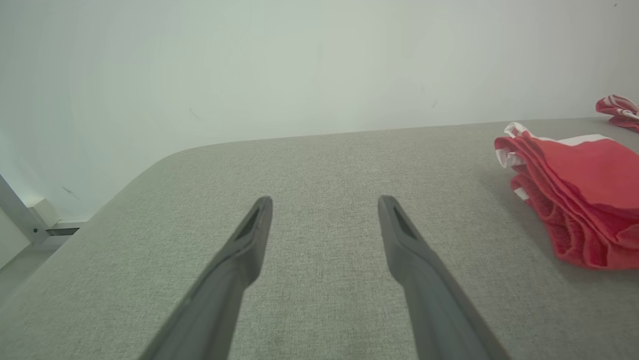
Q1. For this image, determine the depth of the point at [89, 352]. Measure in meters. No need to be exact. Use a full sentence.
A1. The z-distance from the camera to the point at [89, 352] is 0.18 meters.

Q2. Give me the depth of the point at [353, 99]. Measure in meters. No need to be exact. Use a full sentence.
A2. The z-distance from the camera to the point at [353, 99] is 0.65 meters.

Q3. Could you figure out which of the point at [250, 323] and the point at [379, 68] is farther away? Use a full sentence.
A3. Depth comparison of the point at [250, 323] and the point at [379, 68]: the farther is the point at [379, 68].

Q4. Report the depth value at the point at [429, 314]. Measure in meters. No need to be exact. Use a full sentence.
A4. The range from the camera to the point at [429, 314] is 0.06 meters.

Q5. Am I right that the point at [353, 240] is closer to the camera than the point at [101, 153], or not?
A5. Yes.

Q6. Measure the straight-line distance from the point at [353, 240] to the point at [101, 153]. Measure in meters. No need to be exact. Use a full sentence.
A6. The distance of the point at [353, 240] from the point at [101, 153] is about 0.78 meters.

